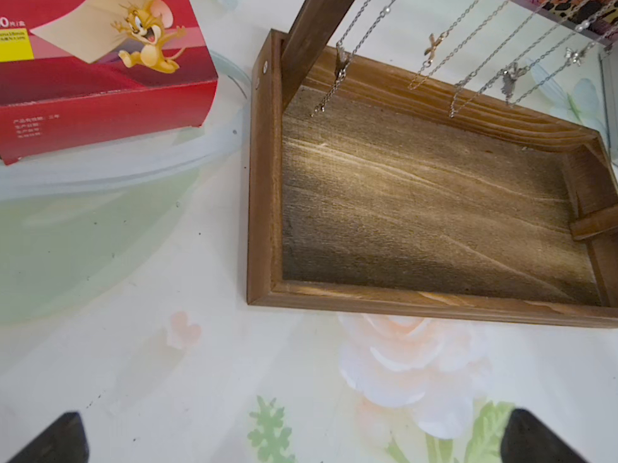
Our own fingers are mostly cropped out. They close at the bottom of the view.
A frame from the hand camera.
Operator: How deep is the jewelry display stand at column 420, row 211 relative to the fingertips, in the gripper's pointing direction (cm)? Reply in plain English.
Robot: Roughly 19.9 cm.
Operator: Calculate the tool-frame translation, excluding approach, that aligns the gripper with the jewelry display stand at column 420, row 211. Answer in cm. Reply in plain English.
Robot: You'd move 8.4 cm right and 5.4 cm down.
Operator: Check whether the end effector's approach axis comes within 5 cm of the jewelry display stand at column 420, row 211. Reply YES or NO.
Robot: NO
